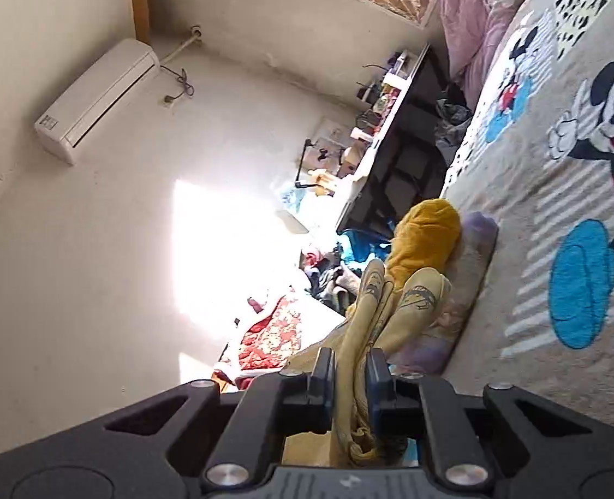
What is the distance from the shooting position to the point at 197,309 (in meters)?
1.75

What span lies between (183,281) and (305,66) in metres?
1.39

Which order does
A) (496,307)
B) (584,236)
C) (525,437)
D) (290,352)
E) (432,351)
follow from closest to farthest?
(525,437) < (584,236) < (496,307) < (432,351) < (290,352)

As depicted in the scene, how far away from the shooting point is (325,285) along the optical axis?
1.40 meters

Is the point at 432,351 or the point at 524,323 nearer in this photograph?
the point at 524,323

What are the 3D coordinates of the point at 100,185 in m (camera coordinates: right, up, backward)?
(-1.082, 0.333, -1.916)

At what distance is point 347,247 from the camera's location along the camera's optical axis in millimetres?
1377

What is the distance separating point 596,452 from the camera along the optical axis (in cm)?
4.9

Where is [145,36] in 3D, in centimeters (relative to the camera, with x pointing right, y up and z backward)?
(-108.4, 138.4, -225.1)

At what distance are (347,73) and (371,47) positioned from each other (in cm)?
25.5

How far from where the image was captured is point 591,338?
232 millimetres

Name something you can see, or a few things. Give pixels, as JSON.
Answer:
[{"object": "dark desk", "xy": [397, 148]}]

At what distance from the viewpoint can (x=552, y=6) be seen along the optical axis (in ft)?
2.17

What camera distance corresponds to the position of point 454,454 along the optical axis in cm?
5.8

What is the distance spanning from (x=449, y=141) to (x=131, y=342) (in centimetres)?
167.5

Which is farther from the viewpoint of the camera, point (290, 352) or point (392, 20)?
point (392, 20)

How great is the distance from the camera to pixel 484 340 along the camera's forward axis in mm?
398

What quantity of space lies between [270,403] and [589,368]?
0.813ft
